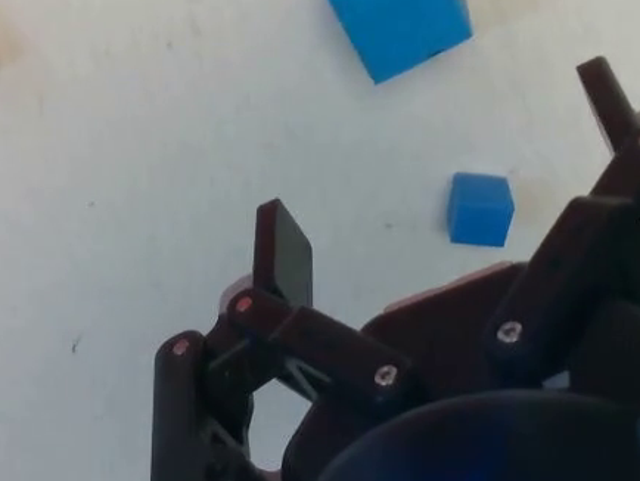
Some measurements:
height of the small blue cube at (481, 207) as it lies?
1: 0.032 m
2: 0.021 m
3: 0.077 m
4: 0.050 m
1
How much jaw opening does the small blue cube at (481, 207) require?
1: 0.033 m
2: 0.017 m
1
